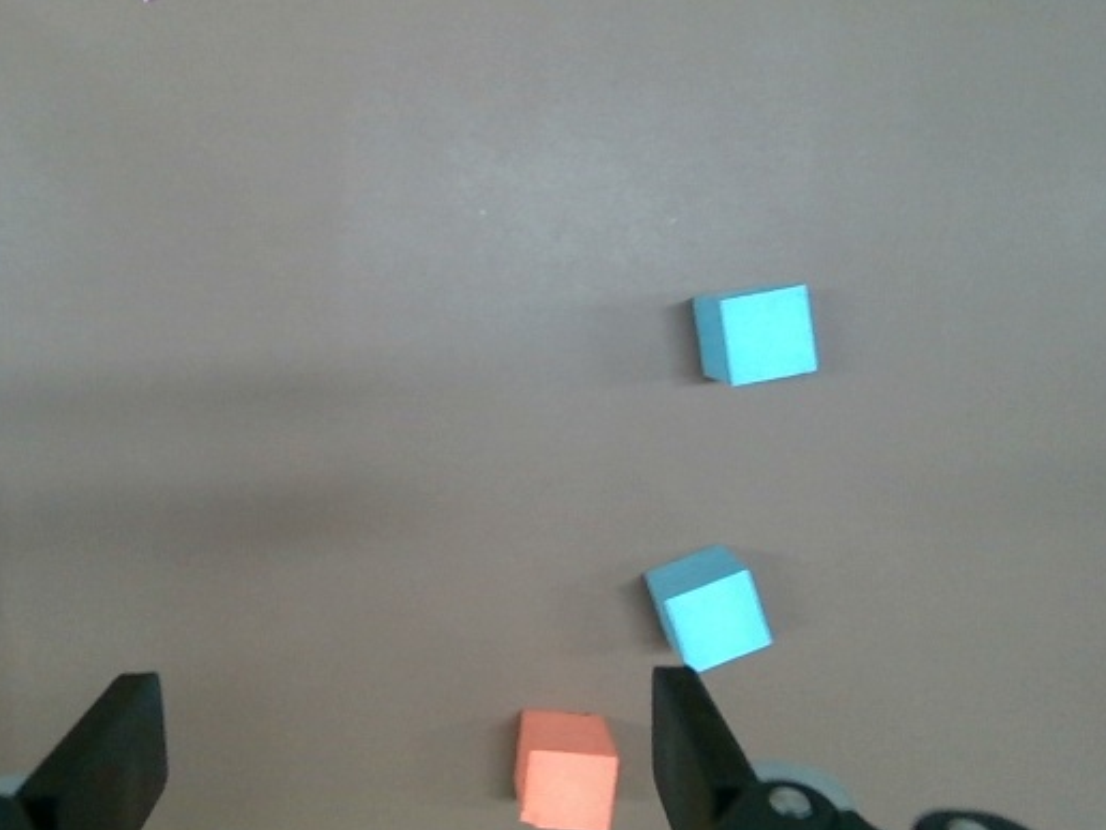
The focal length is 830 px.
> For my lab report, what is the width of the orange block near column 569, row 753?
About 2.7 in across.
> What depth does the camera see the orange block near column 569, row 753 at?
22.7 in or so.
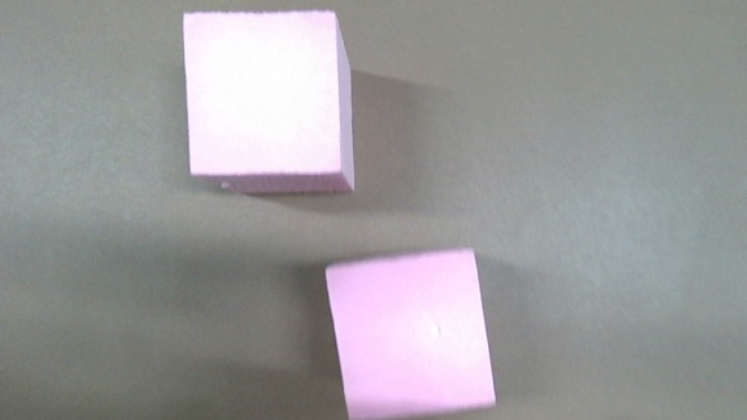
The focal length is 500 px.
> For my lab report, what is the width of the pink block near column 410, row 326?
About 2.3 in across.
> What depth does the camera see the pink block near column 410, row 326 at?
7.9 in or so.
